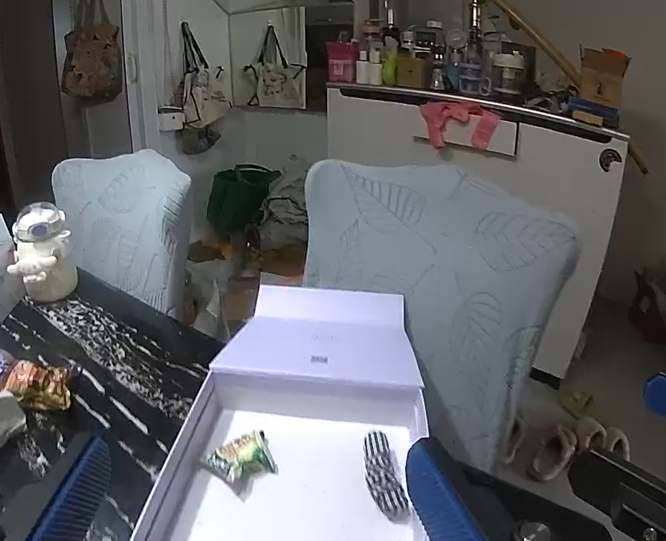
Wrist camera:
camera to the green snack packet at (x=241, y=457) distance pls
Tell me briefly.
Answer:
Around 394 millimeters.
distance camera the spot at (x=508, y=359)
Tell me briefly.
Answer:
Depth: 630 millimeters.
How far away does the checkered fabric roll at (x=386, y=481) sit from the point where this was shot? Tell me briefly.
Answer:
370 millimeters.
